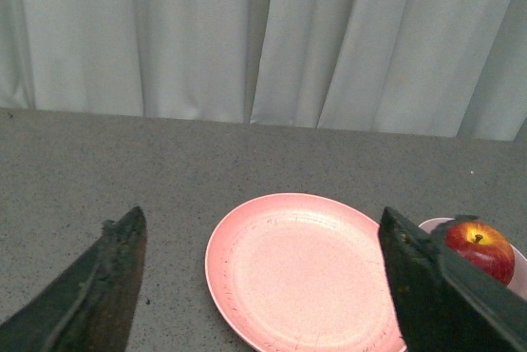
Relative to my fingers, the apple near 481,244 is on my right.
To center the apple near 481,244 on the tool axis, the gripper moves 25.2 cm to the right and 20.5 cm down.
